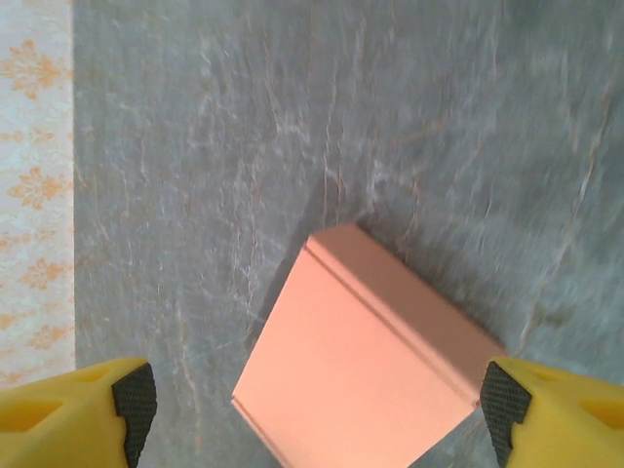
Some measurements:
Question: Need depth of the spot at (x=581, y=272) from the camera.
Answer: approximately 6.0in

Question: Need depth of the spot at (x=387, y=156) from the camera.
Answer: approximately 7.6in

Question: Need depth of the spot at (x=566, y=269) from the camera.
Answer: approximately 6.1in

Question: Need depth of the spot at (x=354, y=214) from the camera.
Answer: approximately 8.5in

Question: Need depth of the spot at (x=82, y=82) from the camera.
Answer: approximately 15.4in

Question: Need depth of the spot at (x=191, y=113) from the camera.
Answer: approximately 11.3in

